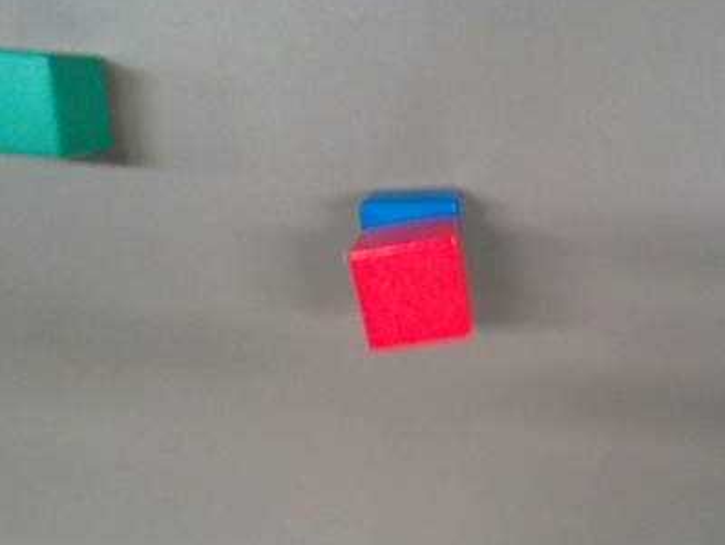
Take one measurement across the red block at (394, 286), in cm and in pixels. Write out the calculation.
Real span ~ 5.0 cm
Edge pixels: (356, 293), (464, 275)
Span in pixels = sqrt((464 - 356)**2 + (293 - 275)**2) = 109 px
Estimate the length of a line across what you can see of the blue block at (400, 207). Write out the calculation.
Real span ~ 5.2 cm
Edge pixels: (358, 213), (460, 199)
Span in pixels = sqrt((460 - 358)**2 + (213 - 199)**2) = 103 px
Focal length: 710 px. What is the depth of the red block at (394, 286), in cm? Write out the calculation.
Distance from the camera = focal length * real span / span in pixels = 710 * 5.0 / 109 = 32.6 cm
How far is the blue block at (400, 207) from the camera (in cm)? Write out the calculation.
Distance from the camera = focal length * real span / span in pixels = 710 * 5.2 / 103 = 35.8 cm
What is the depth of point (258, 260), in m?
0.419
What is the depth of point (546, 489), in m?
0.467
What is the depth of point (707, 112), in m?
0.380
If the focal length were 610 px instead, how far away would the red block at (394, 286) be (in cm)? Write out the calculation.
Distance from the camera = focal length * real span / span in pixels = 610 * 5.0 / 109 = 28.0 cm
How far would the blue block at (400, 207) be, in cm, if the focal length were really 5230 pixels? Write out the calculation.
Distance from the camera = focal length * real span / span in pixels = 5230 * 5.2 / 103 = 264.0 cm
